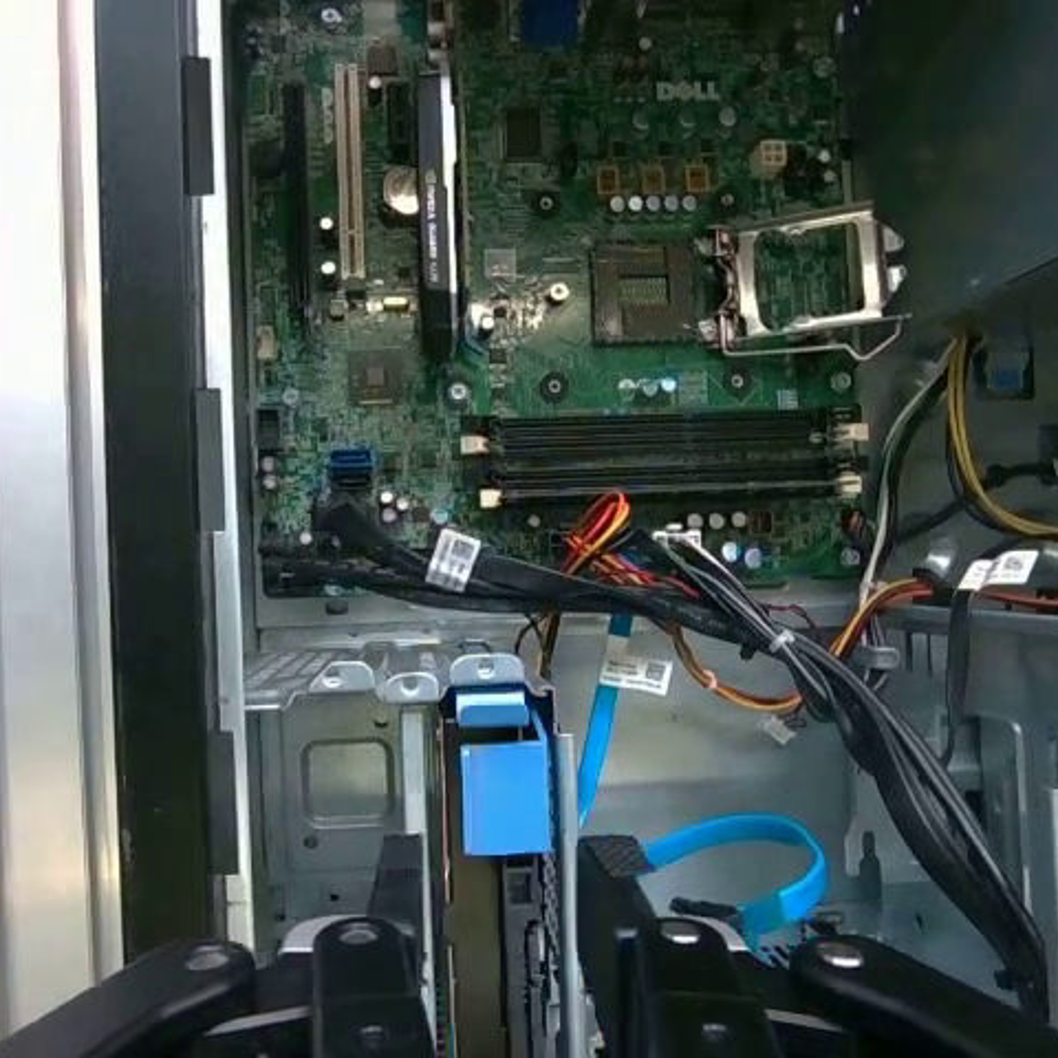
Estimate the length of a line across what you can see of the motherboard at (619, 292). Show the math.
Actual size ≈ 24.3 cm
Edges: (250, 292), (858, 292)
Size in pixels = 858 - 250 = 608 px
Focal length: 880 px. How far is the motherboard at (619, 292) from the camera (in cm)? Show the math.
Distance from the camera = focal length * actual size / size in pixels = 880 * 24.3 / 608 = 35.2 cm
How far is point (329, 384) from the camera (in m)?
0.348
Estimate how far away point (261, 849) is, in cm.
34.8
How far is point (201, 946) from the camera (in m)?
0.106
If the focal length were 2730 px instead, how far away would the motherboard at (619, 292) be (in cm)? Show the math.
Distance from the camera = focal length * actual size / size in pixels = 2730 * 24.3 / 608 = 109.1 cm
